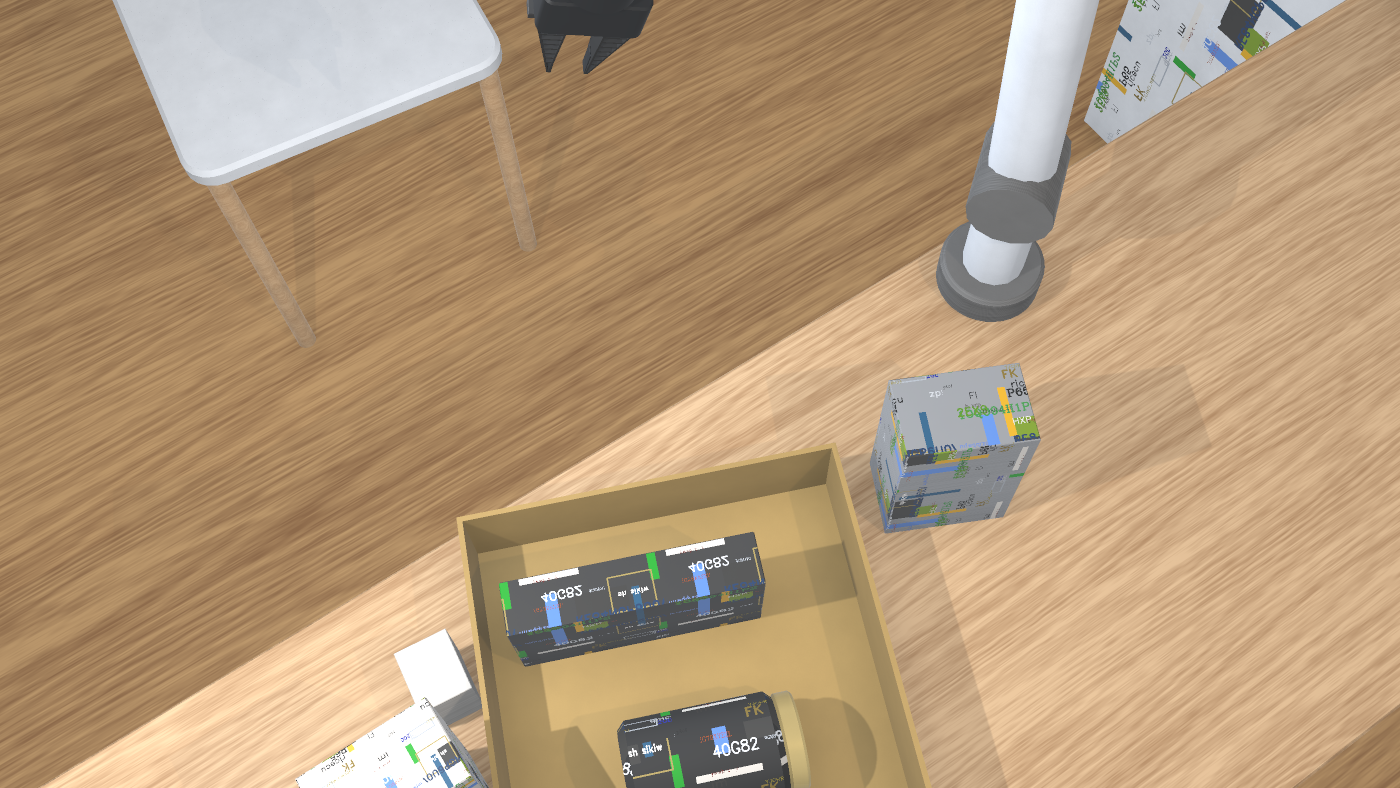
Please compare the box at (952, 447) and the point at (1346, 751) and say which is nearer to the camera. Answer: box at (952, 447)
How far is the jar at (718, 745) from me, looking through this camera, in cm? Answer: 96.0
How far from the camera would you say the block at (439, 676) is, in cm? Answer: 100.9
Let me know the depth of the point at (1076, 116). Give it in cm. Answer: 230.8
